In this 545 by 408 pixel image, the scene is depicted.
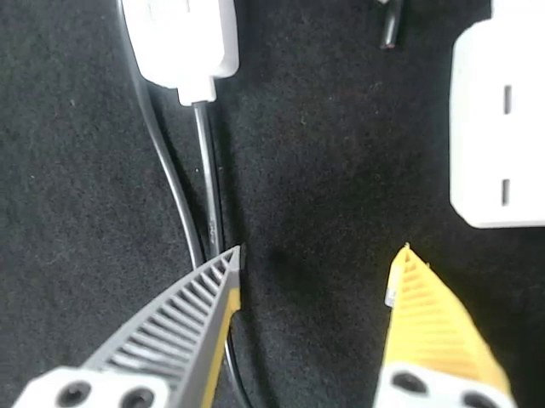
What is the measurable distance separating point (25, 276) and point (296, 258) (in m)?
0.11

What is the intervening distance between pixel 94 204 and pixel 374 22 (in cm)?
11.4

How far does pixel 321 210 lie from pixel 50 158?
0.342ft

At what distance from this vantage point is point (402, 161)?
11.5cm

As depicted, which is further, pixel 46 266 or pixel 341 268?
pixel 46 266

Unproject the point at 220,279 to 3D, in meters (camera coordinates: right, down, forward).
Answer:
(-0.015, 0.021, 0.109)

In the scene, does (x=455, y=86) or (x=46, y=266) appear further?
(x=46, y=266)

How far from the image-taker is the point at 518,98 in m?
0.09

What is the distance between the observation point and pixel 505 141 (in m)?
0.10

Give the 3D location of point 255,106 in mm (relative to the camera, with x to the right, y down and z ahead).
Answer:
(-5, -32, 124)

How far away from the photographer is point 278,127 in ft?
0.41

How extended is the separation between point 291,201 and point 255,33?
0.06 m

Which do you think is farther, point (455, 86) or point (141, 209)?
point (141, 209)

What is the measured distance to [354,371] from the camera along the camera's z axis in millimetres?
126

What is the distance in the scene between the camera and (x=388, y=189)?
0.12 meters

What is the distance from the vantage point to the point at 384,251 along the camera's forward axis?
11.9 centimetres

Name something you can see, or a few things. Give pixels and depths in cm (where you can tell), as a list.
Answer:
- white outlet socket [498,127]: 9.5 cm
- black cable [209,195]

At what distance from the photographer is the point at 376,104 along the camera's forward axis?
115 mm
